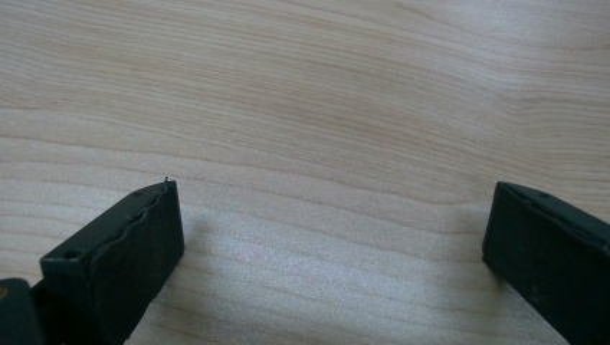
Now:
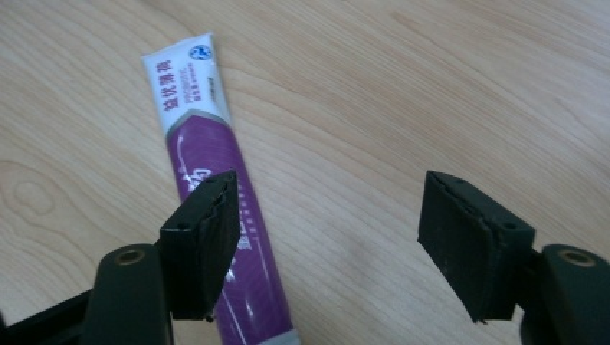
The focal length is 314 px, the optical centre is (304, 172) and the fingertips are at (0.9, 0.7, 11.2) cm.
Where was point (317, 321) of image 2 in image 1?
out of view
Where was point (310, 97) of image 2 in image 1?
[59, 107]
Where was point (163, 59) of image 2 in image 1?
out of view
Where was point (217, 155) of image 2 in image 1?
out of view
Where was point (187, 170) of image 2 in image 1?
out of view
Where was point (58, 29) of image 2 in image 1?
out of view
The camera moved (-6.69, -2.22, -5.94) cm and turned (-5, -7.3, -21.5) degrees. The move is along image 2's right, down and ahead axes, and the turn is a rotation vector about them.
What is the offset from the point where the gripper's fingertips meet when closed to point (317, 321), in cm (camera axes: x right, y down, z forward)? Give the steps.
In image 1: out of view, so can't triangulate
Depth ≈ 14.5 cm
Right of the camera = (x - centre x) × depth / focal length = (317 - 304) × 14.5 / 314 = 0.6 cm
Down from the camera = (y - centre y) × depth / focal length = (321 - 172) × 14.5 / 314 = 6.9 cm
From the fingertips = (right, down, depth) - fingertips = (0.6, 6.9, 14.5) - (0.9, 0.7, 11.2) = (-0.3, 6.2, 3.3) cm
Is that point where the fingertips would close? no
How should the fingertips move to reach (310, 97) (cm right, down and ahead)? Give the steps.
In image 1: (59, 107)
Lens distortion: small
With the camera's turn undone = (59, 107) rotated by (5, 7.3, 21.5) degrees = (153, 10)
Parallax in x = 153 - 310 = -157 px
Pixels from centre = 153 - 304 = -151 px
Depth = (focal length × move right - pixels from centre × move ahead) / parallax = (314 × (-6.69) - (-151) × (-5.94)) / (-157) = (-2100.66 - 896.94) / (-157) = -2997.6 / (-157) = 19.1 cm
Right of the camera = (x - centre x) × depth / focal length = (310 - 304) × 19.1 / 314 = 0.4 cm
Down from the camera = (y - centre y) × depth / focal length = (97 - 172) × 19.1 / 314 = -4.6 cm
From the fingertips = (right, down, depth) - fingertips = (0.4, -4.6, 19.1) - (0.9, 0.7, 11.2) = (-0.5, -5.3, 7.9) cm
Is that point where the fingertips would close? no
